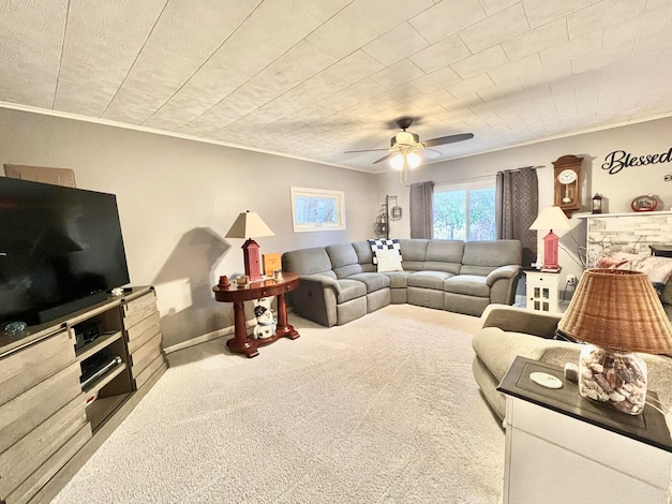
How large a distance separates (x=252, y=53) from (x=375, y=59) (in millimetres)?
769

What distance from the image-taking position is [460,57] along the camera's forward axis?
1.81 meters

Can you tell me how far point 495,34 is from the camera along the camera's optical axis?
5.26ft

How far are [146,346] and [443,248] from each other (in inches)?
172

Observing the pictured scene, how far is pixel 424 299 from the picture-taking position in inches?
168

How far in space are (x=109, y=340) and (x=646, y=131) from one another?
19.1 ft

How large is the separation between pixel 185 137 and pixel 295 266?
2.05m

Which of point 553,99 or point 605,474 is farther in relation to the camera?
point 553,99

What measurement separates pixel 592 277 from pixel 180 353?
11.3 ft

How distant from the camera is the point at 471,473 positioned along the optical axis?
1.43 metres

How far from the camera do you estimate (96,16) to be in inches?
51.4

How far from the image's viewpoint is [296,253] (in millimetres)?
4037

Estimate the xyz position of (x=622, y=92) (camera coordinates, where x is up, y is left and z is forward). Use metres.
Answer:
(1.43, -2.56, 2.50)

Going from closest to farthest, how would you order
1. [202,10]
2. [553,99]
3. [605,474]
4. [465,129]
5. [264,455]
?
[605,474] → [202,10] → [264,455] → [553,99] → [465,129]

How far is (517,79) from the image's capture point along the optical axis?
2.16 meters

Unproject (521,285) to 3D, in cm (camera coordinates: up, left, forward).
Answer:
(-53, -293, 442)

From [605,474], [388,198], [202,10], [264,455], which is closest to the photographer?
[605,474]

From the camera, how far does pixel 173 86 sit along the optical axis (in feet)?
6.56

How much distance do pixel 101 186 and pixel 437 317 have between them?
406 cm

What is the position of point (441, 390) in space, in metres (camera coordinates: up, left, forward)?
(-1.07, -0.81, 2.15)

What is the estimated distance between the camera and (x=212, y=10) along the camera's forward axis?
1319 millimetres

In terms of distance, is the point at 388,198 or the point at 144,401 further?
the point at 388,198

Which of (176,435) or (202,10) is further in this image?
(176,435)
